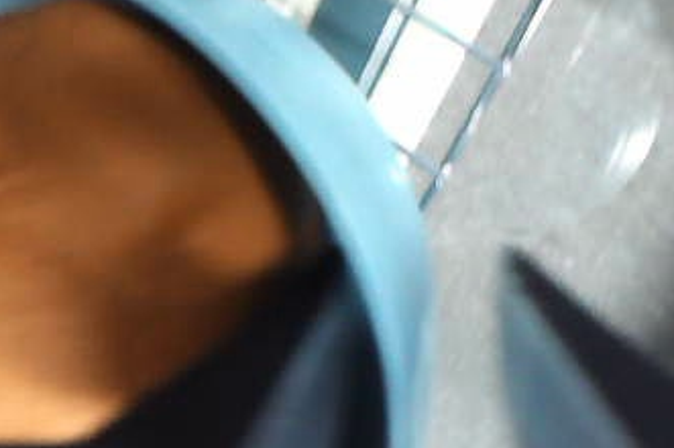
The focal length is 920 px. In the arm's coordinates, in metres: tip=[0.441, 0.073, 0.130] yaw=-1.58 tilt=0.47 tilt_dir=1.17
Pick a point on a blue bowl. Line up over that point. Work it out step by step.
Blue bowl: pixel (377, 218)
Where the gripper would land: (430, 268)
Offset right in the image ~ 0.001 m
Offset up in the image ~ 0.013 m
Image right, in the arm's axes = (cos(yaw), sin(yaw)) = (cos(-1.58), sin(-1.58)) = (-0.009, -1.000)
Image up, in the arm's axes = (-sin(yaw), cos(yaw)) = (1.000, -0.009)
Move = offset right * image right + offset up * image up = 0.001 * (-0.009, -1.000) + 0.013 * (1.000, -0.009) = (0.013, -0.001) m
New position = tip + move = (0.441, 0.073) + (0.013, -0.001) = (0.454, 0.072) m
Distance to move = sqrt(0.013**2 + (-0.001)**2) = 0.013 m
Lined up before moving (within 0.02 m)? 0.013 < 0.02, so yes
